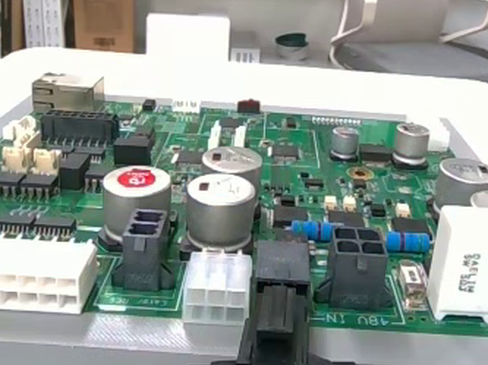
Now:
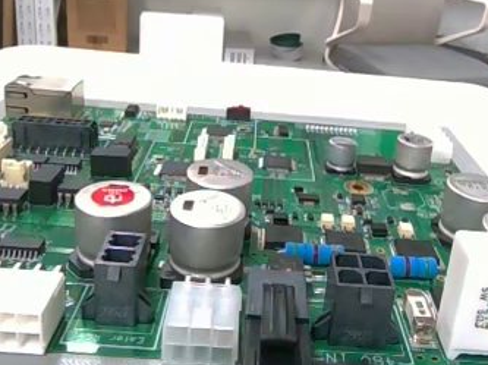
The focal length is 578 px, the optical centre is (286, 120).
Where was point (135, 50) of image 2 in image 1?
[142, 51]
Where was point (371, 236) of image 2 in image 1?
[370, 216]
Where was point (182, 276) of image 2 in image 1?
[199, 248]
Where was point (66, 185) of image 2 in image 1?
[92, 172]
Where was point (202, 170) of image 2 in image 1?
[216, 157]
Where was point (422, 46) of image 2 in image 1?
[427, 44]
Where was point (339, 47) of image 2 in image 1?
[344, 46]
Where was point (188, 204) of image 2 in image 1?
[204, 185]
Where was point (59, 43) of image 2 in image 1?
[67, 45]
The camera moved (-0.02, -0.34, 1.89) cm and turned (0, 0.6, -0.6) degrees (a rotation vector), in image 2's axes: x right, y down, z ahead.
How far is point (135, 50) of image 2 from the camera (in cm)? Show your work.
In image 1: (142, 51)
Lens distortion: small
Corrected for the turn = (142, 51) rotated by (0, -0.6, 0.6) degrees = (136, 49)
Disparity in x = 136 − 135 = 1 px, too small to triangulate
Depth by eye ≈ 270.9 cm
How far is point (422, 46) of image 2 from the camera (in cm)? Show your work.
In image 1: (427, 44)
Lens distortion: small
Corrected for the turn = (427, 44) rotated by (0, -0.6, 0.6) degrees = (421, 46)
Disparity in x = 421 − 422 = -1 px, too small to triangulate
Depth by eye ≈ 226.5 cm
